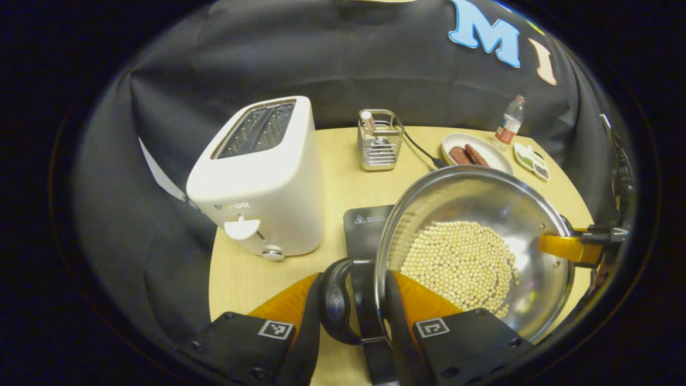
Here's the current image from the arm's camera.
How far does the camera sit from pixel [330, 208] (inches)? I'd say 6.4 in.
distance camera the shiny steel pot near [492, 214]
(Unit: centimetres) Depth: 14.7 cm.
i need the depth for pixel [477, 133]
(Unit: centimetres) Its depth is about 26.7 cm.
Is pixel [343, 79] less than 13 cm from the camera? no
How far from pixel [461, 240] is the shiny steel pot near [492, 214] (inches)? approx 1.9 in
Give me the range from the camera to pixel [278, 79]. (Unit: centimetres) About 19.6 cm.
